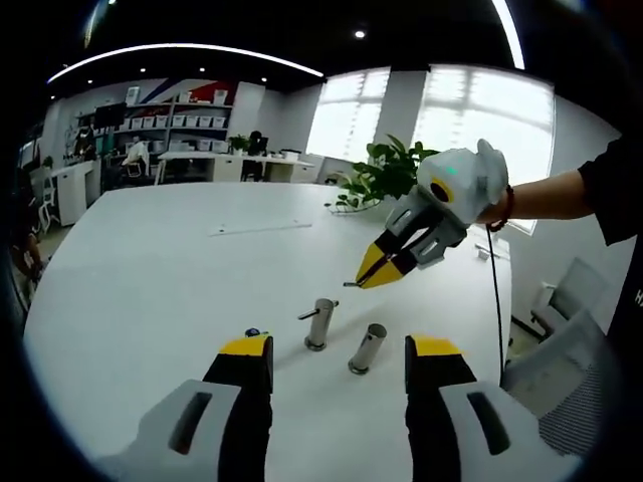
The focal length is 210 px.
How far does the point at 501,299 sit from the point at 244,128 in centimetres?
571.0

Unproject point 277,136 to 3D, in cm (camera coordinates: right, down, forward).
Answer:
(-153.6, -292.3, 506.4)

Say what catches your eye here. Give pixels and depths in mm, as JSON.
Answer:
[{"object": "leafy potted plant", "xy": [386, 172], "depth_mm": 783}]

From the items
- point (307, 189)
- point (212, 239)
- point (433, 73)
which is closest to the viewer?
point (212, 239)

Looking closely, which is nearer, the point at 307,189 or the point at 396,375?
the point at 396,375

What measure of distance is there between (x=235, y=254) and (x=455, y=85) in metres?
3.017

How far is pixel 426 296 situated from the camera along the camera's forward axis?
0.386 metres

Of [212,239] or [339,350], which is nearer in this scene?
[339,350]

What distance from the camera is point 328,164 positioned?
2.132 metres

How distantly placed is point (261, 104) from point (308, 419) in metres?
6.087

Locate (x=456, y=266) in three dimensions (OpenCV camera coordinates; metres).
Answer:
(0.374, 0.068, 0.577)

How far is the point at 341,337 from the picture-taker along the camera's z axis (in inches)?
9.92

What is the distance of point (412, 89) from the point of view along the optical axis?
87.09 inches

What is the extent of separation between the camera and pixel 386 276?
219mm

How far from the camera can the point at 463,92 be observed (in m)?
1.753

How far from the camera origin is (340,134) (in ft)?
11.430

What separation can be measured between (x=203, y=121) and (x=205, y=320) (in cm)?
528.0

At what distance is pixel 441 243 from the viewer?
20.1 cm
